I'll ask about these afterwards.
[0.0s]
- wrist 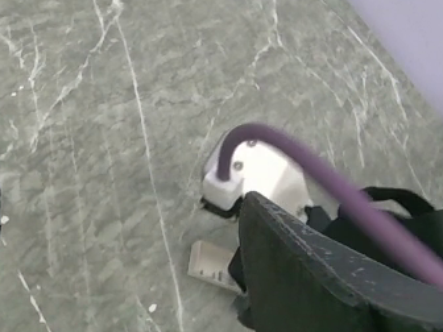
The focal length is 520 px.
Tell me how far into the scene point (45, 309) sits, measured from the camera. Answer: It's 38.8 centimetres away.
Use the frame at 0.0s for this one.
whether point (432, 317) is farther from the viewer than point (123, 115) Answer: no
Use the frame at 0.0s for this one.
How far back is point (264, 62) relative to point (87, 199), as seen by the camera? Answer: It's 18.9 centimetres farther away.
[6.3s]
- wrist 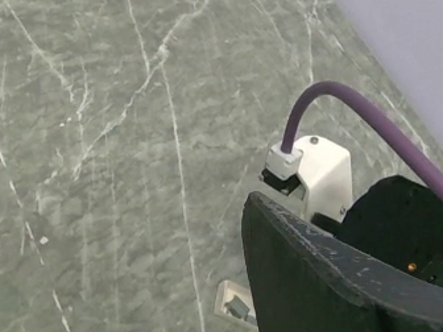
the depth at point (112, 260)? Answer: Point (112, 260) sits about 44.9 centimetres away.
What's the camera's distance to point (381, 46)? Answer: About 84.1 centimetres.
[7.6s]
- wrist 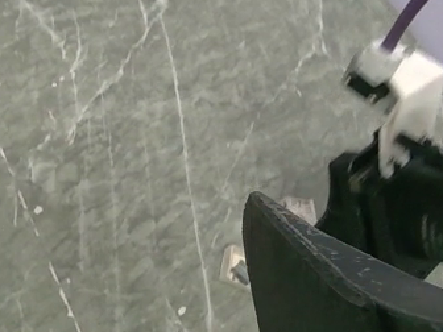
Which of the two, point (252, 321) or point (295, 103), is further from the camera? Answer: It's point (295, 103).
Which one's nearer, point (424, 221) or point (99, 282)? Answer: point (424, 221)
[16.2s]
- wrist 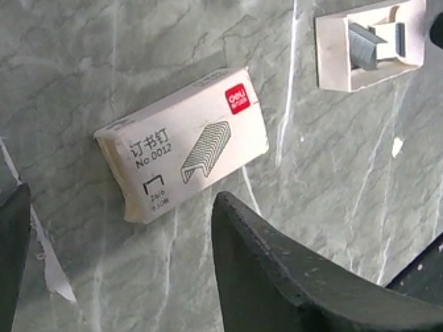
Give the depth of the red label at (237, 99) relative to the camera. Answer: Close to 17.0 centimetres.
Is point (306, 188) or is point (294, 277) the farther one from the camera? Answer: Point (306, 188) lies farther out.
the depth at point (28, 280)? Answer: That's 15.4 centimetres.
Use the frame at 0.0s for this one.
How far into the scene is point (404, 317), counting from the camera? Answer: 6.5 centimetres from the camera.
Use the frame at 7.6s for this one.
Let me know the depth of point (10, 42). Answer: Maybe 44.7 centimetres.
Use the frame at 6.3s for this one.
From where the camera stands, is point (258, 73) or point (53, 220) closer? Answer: Should be point (53, 220).
